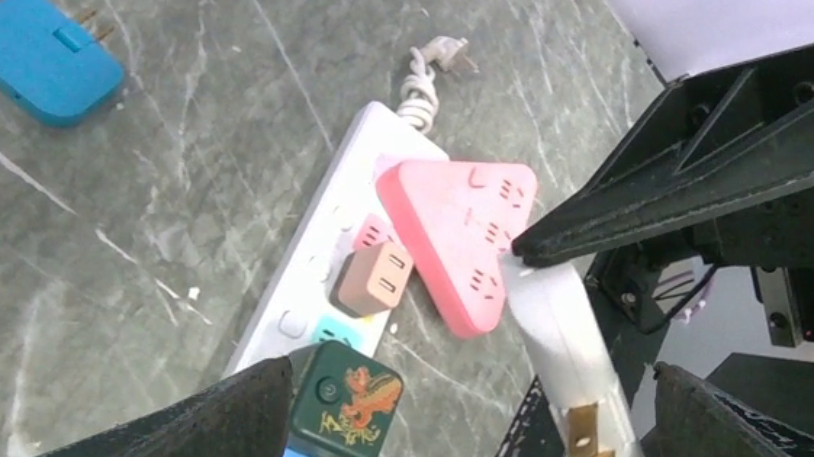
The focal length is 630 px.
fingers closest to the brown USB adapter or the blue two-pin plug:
the brown USB adapter
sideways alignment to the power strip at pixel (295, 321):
4.8 in left
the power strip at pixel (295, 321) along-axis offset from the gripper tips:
6.1 in
